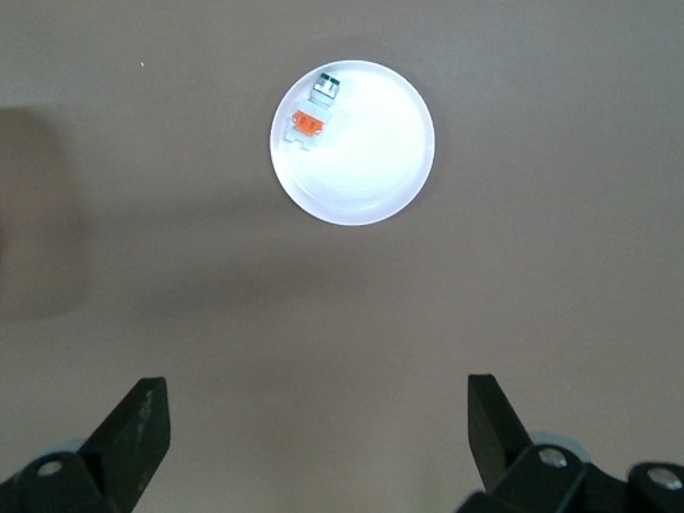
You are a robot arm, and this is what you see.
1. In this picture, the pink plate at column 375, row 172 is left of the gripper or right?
Confirmed: right.
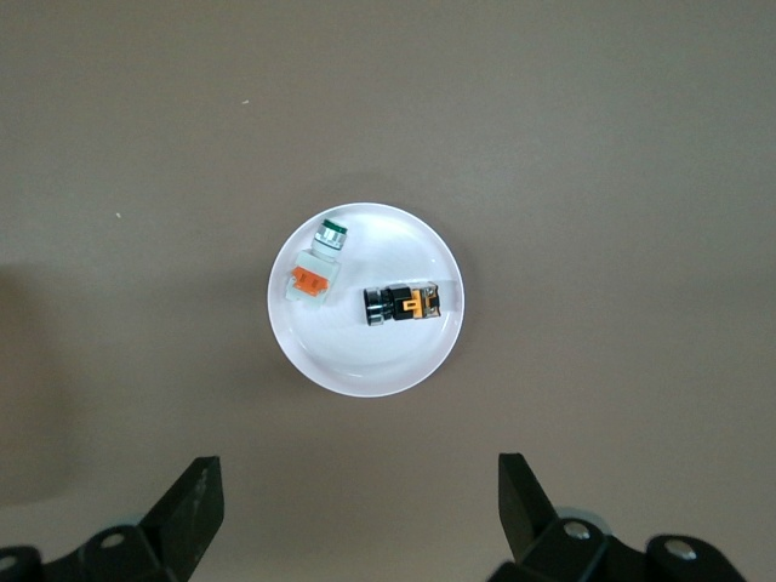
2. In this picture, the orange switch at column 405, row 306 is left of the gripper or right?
Confirmed: right.
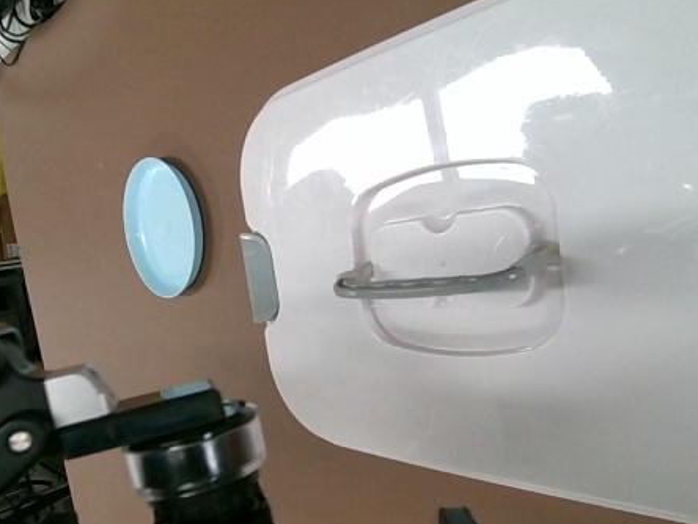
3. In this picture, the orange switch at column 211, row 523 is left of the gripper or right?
Confirmed: left.
